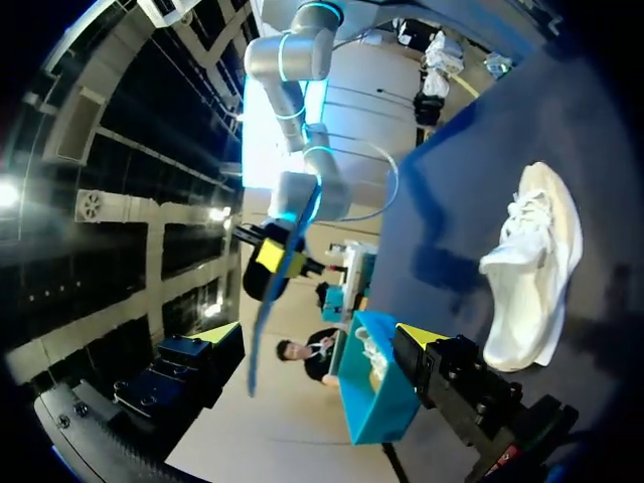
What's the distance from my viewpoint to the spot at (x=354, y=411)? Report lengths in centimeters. The depth is 53.0 cm.
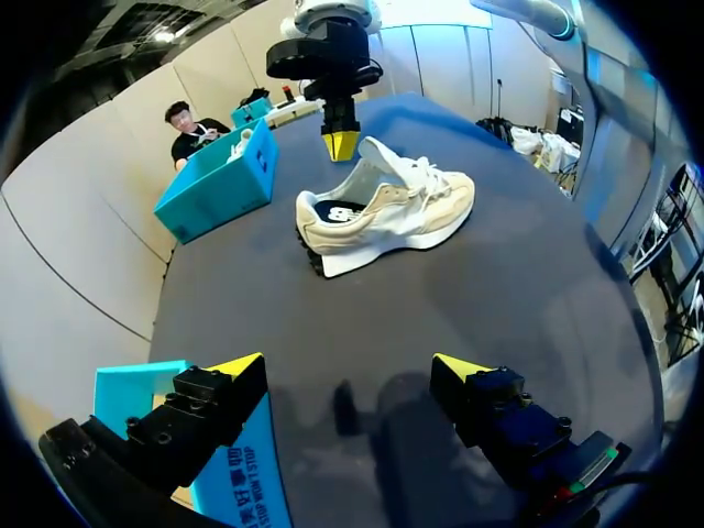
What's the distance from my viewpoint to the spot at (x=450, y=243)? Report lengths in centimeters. The depth is 32.9 cm.
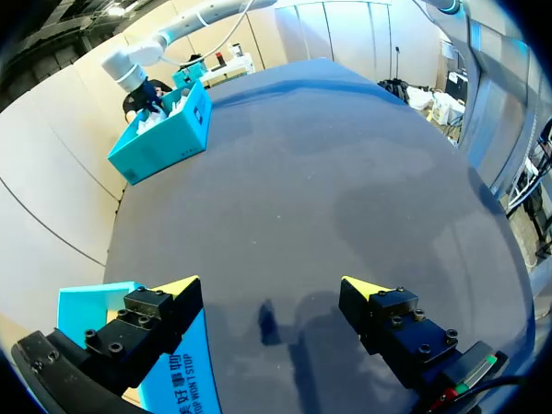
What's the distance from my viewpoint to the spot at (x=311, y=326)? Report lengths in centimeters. The depth is 22.2 cm.
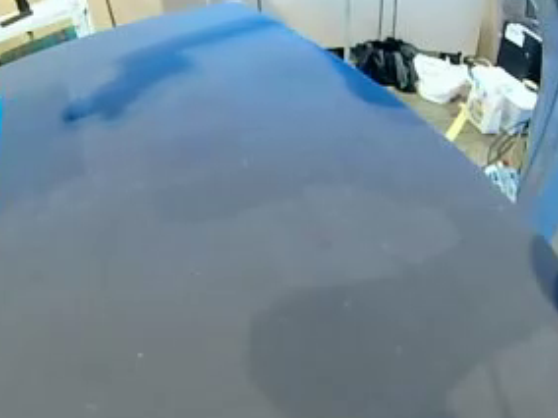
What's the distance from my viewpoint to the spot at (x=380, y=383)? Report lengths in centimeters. The depth is 31.4 cm.
